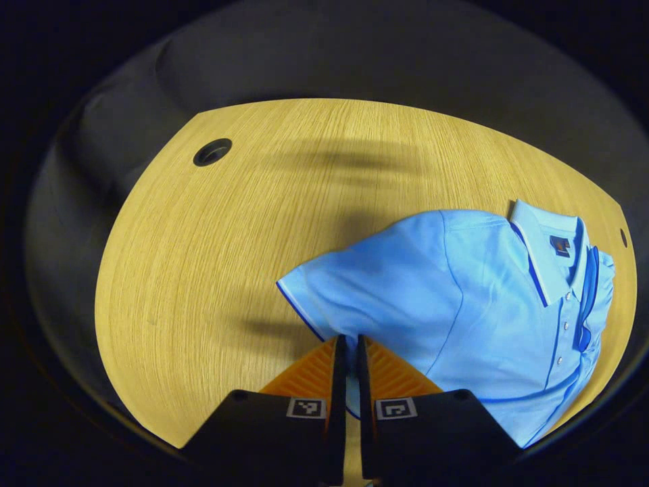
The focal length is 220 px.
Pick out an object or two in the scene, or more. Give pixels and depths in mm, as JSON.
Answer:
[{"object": "wooden table", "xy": [222, 237], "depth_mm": 186}, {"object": "light blue polo shirt", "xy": [459, 304], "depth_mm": 135}]

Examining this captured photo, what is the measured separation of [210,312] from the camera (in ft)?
0.521

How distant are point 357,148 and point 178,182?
0.229 metres

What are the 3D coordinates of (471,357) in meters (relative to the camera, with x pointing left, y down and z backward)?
(-0.111, 0.101, -0.116)

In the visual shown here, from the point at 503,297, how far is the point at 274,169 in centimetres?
26.1

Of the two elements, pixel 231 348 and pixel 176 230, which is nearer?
pixel 231 348

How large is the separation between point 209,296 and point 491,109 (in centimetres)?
43.9

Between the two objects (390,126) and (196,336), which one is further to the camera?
(390,126)

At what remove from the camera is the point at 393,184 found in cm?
19.4

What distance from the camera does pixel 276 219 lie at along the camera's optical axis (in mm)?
188

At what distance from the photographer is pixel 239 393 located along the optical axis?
6.6 centimetres

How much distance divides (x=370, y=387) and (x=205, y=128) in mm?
415

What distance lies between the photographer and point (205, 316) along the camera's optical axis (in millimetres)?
158

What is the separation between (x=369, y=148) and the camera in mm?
216

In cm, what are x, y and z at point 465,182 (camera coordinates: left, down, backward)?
(-15.0, -7.7, -18.9)

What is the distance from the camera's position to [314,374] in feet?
0.302

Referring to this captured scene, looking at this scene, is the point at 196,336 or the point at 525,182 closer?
the point at 196,336

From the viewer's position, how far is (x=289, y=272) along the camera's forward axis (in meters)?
0.163
